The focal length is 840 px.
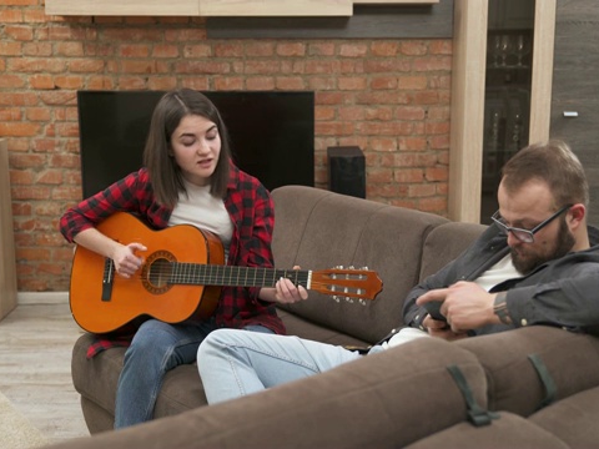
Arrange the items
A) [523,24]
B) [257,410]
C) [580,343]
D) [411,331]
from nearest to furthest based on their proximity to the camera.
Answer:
1. [257,410]
2. [580,343]
3. [411,331]
4. [523,24]

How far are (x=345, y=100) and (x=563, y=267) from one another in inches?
112

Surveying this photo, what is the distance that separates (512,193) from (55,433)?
1.97 metres

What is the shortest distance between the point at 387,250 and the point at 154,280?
0.72 meters

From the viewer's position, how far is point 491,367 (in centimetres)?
138

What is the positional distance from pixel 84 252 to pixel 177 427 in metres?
1.62

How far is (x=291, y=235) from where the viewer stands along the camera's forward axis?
300 centimetres

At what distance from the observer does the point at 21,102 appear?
177 inches

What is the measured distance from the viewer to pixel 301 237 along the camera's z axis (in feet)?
9.67

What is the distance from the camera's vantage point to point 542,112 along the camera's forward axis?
4.18m

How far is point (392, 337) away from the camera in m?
2.14

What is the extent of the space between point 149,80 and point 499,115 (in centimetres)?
184

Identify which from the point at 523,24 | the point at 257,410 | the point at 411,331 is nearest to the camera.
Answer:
the point at 257,410

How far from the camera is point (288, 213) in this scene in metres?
3.07

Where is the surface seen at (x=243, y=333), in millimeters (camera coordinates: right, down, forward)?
(-138, 271, 2086)

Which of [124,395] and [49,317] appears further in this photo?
[49,317]

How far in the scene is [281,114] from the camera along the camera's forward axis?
4377 millimetres

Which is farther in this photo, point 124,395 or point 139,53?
point 139,53

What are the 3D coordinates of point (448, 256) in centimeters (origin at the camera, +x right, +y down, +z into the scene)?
(43, 9, 240)

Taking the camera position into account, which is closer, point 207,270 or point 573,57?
point 207,270

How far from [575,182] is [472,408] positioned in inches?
28.3

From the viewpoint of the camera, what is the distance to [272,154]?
14.5ft

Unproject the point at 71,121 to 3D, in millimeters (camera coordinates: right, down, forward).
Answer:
(-1210, -547, 4499)
